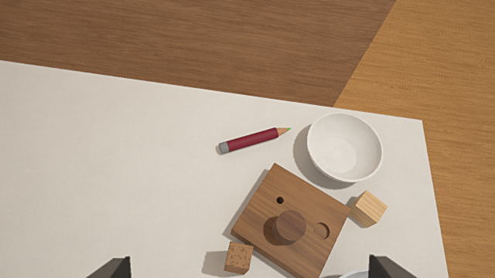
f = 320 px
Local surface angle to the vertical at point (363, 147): 43 degrees
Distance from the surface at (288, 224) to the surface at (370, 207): 11.7 centimetres
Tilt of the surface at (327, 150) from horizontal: 0 degrees
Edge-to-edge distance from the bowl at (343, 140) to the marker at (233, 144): 3.1 centimetres
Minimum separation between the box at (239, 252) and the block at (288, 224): 0.9 centimetres
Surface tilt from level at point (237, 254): 0 degrees
